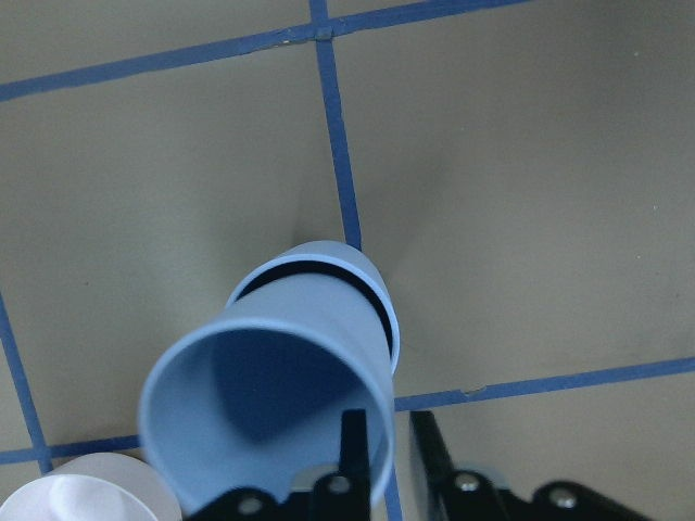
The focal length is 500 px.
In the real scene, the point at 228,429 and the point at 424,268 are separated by 17.4cm, point to point.
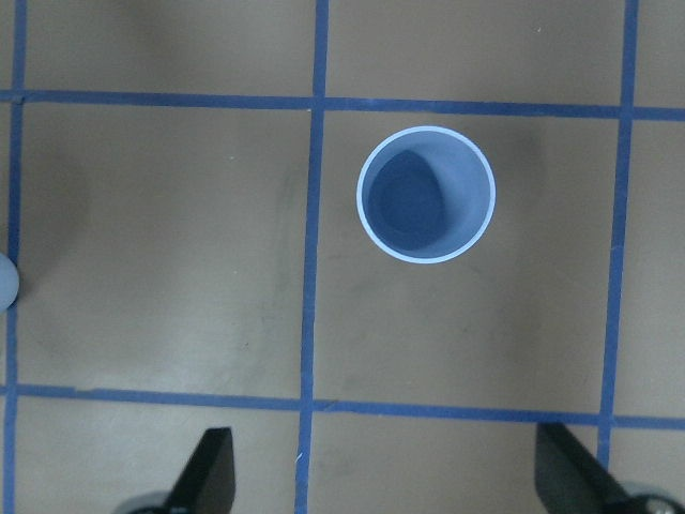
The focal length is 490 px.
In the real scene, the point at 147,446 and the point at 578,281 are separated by 37.0cm, point to point.
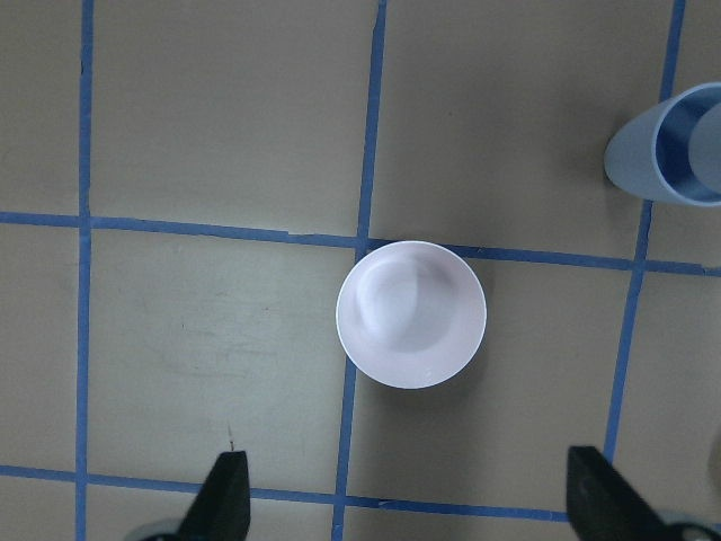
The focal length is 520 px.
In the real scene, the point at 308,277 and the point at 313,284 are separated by 0.8cm, point to point.
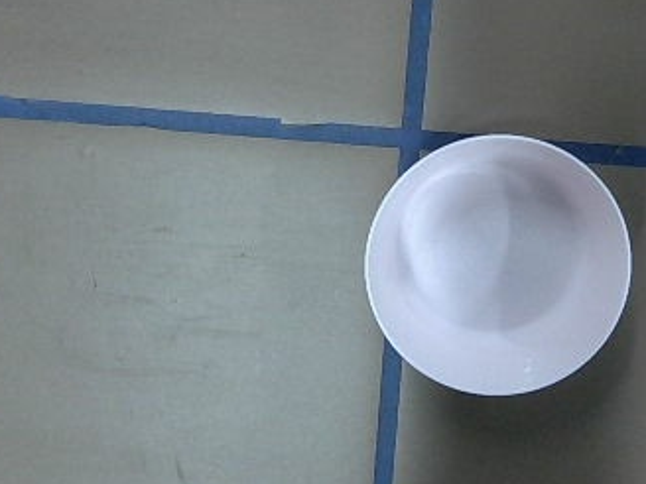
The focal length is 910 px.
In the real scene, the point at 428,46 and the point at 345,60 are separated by 4.0cm, point to point.
